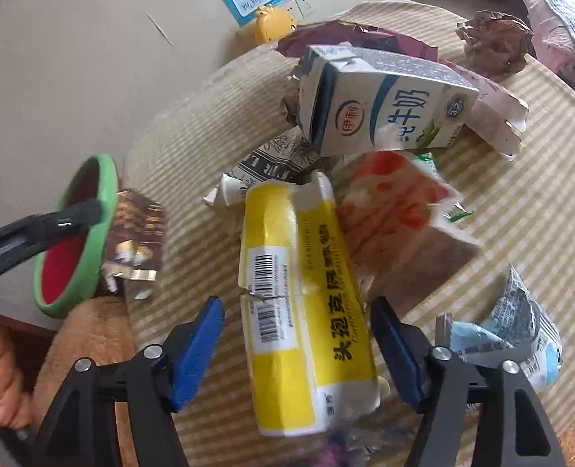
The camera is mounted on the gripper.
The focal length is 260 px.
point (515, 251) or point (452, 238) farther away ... Point (515, 251).
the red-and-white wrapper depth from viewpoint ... 0.100 m.
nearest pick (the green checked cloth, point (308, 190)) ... Not in view.
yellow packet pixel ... (309, 311)
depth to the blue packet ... 0.084 m.
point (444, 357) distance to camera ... 0.066 m.
